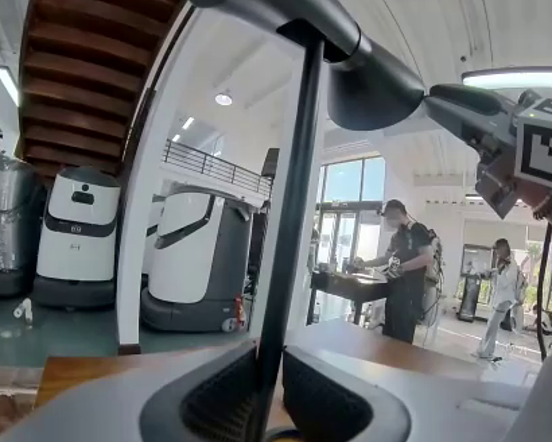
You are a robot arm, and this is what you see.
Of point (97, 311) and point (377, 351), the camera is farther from point (97, 311).
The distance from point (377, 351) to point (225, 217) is 1.22 m.
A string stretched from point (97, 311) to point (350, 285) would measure 2.03 m.
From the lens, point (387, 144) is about 2.85 m away.
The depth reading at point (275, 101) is 6.24 m.
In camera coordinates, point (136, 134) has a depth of 2.26 m.
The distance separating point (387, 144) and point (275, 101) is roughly 4.65 m.
